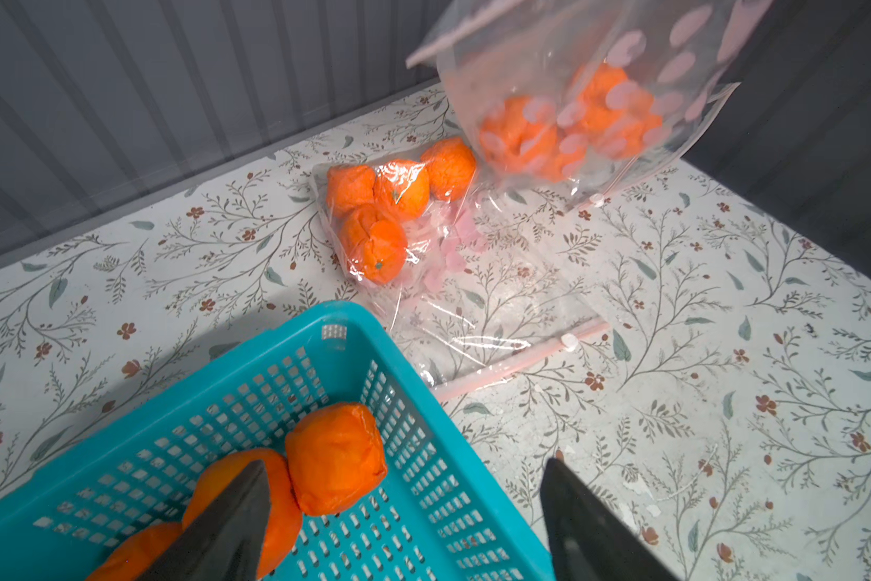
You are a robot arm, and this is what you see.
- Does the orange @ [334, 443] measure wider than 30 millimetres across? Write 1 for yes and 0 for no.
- 1
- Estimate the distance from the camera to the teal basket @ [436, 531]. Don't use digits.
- two hundred sixty-one millimetres
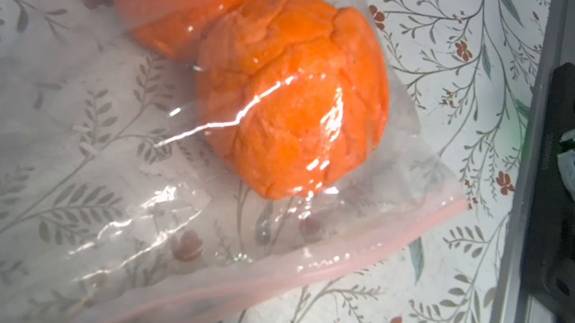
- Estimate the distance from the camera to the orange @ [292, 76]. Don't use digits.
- one hundred eight millimetres
